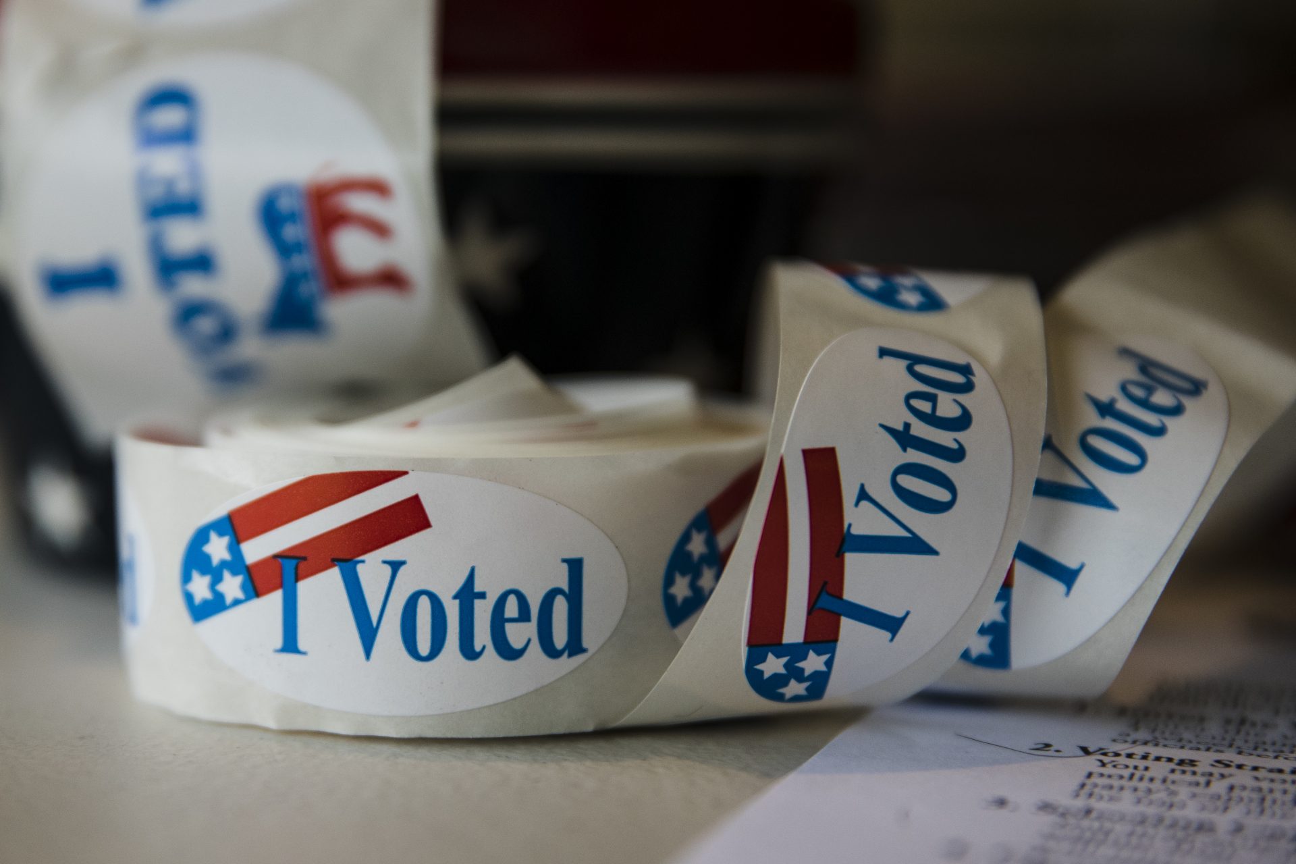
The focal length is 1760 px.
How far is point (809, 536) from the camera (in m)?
0.184
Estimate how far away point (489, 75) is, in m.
0.235
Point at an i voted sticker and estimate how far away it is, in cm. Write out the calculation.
Pixel: (401, 591)
Endpoints: (179, 587), (626, 595)
Size in the image = sqrt((626 - 179)**2 + (595 - 587)**2) = 447 px
Physical size ~ 4.8 cm
Distance = focal length * physical size / size in the image = 1760 * 4.8 / 447 = 18.9 cm
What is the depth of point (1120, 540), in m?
0.192
